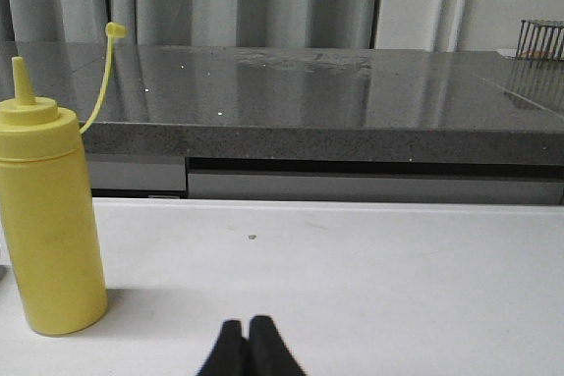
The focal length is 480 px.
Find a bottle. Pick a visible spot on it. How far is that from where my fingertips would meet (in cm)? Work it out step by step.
Where the fingertips would meet: pixel (259, 355), depth ≈ 11.7 cm
Bottle: pixel (36, 165), depth ≈ 31.2 cm
Forward = object depth − fingertip depth = 31.2 − 11.7 = 19.5 cm
Right of the fingertips ≈ -13.7 cm
Down from the fingertips ≈ -6.9 cm
Total distance = √(forward² + right² + down²) = √(19.5² + (-13.7)² + (-6.9)²) = 24.8 cm
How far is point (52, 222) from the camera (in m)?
0.331
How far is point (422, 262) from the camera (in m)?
0.477
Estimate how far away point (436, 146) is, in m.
0.549
